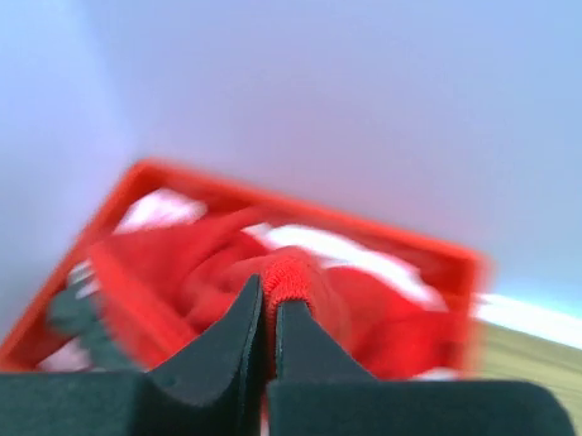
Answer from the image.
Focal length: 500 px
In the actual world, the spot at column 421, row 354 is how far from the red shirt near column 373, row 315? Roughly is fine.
approx. 0.06 m

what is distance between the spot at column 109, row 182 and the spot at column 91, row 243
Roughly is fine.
approx. 0.08 m

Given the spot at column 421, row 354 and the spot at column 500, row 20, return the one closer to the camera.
the spot at column 500, row 20

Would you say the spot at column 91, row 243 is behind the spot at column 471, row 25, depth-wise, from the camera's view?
yes

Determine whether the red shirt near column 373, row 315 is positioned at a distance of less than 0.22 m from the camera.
no

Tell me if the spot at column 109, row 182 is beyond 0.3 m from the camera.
yes

